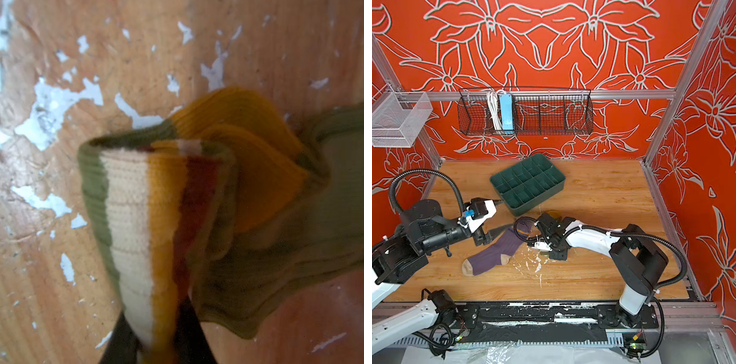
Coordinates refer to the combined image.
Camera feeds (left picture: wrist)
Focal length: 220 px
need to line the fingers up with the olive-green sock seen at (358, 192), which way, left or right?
right
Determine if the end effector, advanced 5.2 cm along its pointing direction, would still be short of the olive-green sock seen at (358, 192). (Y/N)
N
